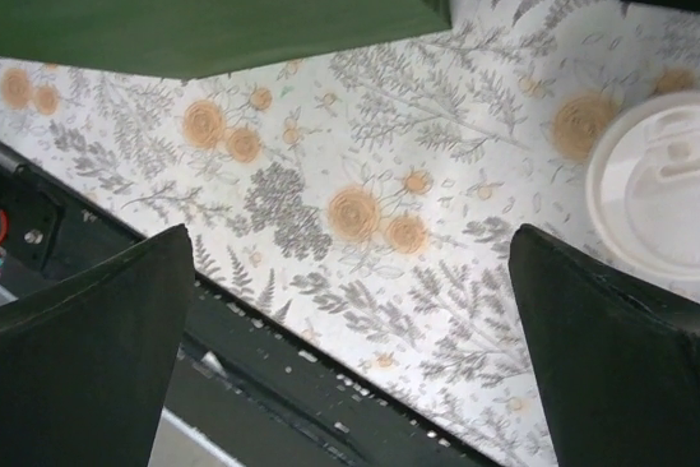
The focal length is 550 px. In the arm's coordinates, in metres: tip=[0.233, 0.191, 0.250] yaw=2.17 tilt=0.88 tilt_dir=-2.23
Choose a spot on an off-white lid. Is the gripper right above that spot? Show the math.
Off-white lid: pixel (691, 163)
Spot straight below the gripper: (479, 176)
Error right in the picture ≈ 0.109 m
Error up in the picture ≈ 0.014 m
Picture right, in the arm's axes = (cos(yaw), sin(yaw)) = (cos(2.17), sin(2.17)) = (-0.564, 0.826)
Picture up, in the arm's axes = (-sin(yaw), cos(yaw)) = (-0.826, -0.564)
Move = error right · picture right + error up · picture up = 0.109 · (-0.564, 0.826) + 0.014 · (-0.826, -0.564) = (-0.073, 0.082) m
Target = tip + move = (0.233, 0.191) + (-0.073, 0.082) = (0.160, 0.273) m
Length of the move = √((-0.073)² + 0.082²) = 0.110 m
Lined up (within 0.02 m)? 0.110 ≥ 0.02, so no
